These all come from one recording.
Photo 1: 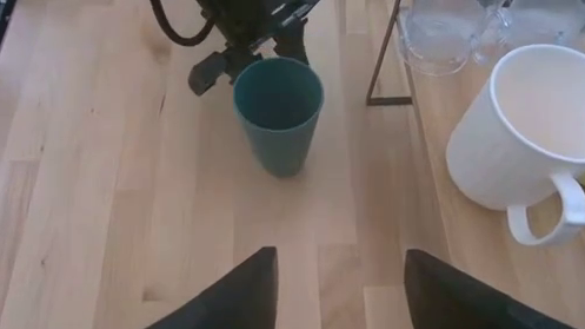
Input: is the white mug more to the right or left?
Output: right
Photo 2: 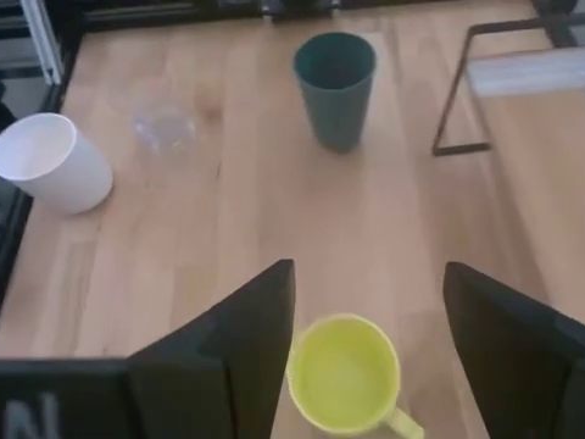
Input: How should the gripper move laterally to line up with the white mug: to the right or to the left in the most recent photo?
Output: left
